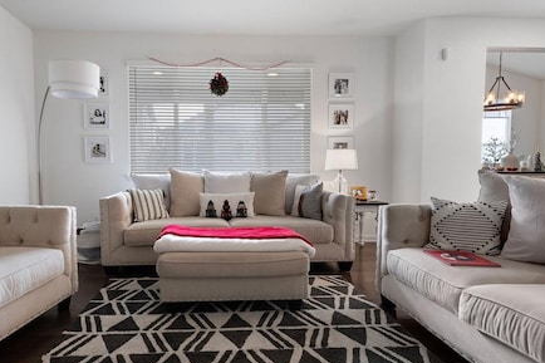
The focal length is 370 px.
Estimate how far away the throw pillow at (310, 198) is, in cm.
349.6
